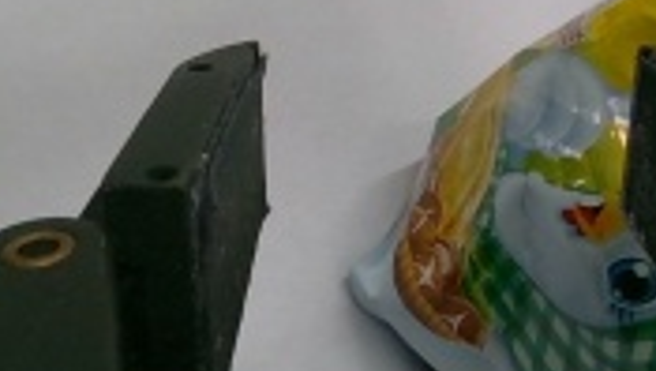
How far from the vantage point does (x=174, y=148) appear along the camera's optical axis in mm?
83

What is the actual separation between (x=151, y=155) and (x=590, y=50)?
0.387ft

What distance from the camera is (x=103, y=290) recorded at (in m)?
0.069

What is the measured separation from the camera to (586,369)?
163 millimetres

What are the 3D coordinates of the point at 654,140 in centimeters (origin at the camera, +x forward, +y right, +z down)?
(9.9, 4.1, -0.6)

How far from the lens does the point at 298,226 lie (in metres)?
0.227

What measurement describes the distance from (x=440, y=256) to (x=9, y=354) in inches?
5.53

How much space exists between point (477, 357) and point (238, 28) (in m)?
0.119

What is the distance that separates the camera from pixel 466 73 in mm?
276

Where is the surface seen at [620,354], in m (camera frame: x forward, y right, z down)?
(0.155, 0.055, 0.032)

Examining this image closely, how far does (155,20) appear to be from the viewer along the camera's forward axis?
0.762ft

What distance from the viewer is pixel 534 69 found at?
0.181 m

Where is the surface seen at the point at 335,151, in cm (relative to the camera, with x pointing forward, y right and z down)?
(24.2, 0.3, -1.0)

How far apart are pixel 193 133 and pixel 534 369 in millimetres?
116

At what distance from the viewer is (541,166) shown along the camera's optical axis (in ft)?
0.557

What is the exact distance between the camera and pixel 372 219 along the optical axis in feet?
0.781

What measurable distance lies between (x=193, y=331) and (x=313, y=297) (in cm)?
14.1
